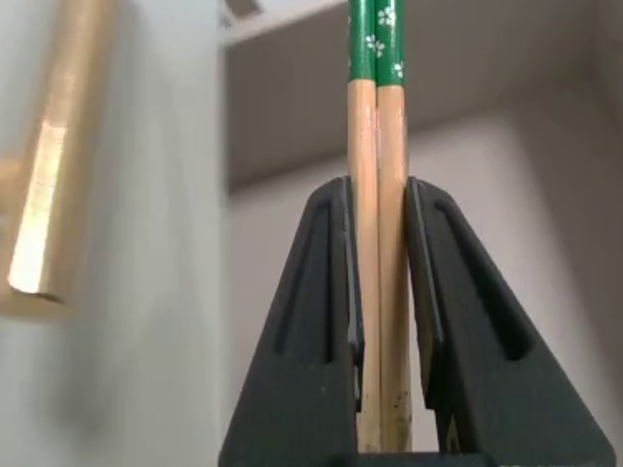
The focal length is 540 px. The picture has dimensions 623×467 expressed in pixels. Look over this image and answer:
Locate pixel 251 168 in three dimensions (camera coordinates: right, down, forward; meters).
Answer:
(-0.045, -0.049, 0.411)

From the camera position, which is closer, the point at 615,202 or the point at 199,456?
the point at 199,456

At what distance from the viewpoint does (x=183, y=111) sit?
0.21 metres

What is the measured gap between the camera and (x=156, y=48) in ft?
0.68

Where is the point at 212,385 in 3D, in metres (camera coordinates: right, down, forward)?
(-0.032, 0.049, 0.178)

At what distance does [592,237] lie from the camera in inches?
12.47

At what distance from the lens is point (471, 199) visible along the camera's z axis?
358 mm

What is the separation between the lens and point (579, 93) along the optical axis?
14.32 inches

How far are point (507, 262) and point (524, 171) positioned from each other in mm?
67

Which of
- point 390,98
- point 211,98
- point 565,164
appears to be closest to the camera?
point 390,98

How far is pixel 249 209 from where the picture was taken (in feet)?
1.37

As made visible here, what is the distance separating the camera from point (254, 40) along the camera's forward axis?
320 millimetres

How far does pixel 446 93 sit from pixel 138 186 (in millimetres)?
264

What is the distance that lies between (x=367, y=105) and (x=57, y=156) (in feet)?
0.21

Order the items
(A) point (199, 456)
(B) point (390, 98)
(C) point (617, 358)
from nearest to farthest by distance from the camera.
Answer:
(B) point (390, 98) → (A) point (199, 456) → (C) point (617, 358)

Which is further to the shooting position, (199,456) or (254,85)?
(254,85)

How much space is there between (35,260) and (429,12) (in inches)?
11.38

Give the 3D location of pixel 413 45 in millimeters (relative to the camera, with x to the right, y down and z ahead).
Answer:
(64, -119, 339)

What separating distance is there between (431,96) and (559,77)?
8.9 centimetres

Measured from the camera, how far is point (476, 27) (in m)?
0.33

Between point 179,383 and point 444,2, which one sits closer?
point 179,383

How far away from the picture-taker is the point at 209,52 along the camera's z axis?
252mm
